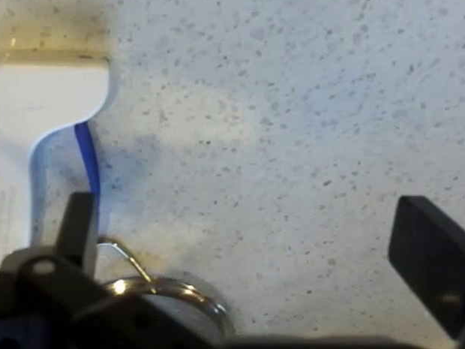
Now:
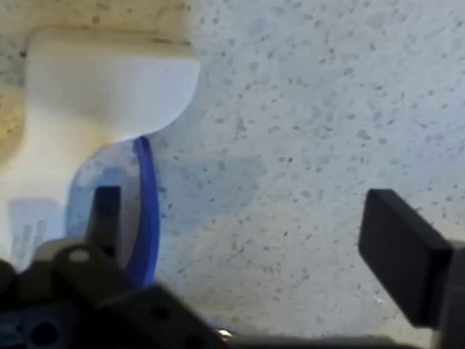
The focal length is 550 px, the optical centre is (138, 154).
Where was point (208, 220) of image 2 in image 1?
[149, 190]
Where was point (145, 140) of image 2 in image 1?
[85, 129]
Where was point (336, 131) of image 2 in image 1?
[242, 119]
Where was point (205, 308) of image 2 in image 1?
[159, 263]
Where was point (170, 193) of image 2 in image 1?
[115, 169]
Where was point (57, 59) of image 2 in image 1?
[12, 73]
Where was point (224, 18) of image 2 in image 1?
[136, 37]
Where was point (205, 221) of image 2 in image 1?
[146, 191]
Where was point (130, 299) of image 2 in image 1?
on the gripper
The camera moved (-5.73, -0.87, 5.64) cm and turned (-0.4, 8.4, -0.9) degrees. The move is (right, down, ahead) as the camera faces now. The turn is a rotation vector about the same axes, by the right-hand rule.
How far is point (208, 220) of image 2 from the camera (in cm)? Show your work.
Match in image 1: (149, 190)
Lens distortion: small
With the camera's turn undone = (149, 190) rotated by (0.4, -8.4, 0.9) degrees = (67, 186)
Disparity in x = 67 - 208 = -141 px
Pixels from centre = 67 - 138 = -71 px
Depth = (focal length * move right - pixels from centre * move ahead) / disparity = (550 * (-5.73) - (-71) * 5.64) / (-141) = (-3151.5 - (-400.44)) / (-141) = -2751.06 / (-141) = 19.5 cm
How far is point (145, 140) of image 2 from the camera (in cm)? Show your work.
Match in image 1: (85, 129)
Lens distortion: small
With the camera's turn undone = (85, 129) rotated by (0.4, -8.4, 0.9) degrees = (2, 123)
Disparity in x = 2 - 145 = -143 px
Pixels from centre = 2 - 138 = -136 px
Depth = (focal length * move right - pixels from centre * move ahead) / disparity = (550 * (-5.73) - (-136) * 5.64) / (-143) = (-3151.5 - (-767.04)) / (-143) = -2384.46 / (-143) = 16.7 cm
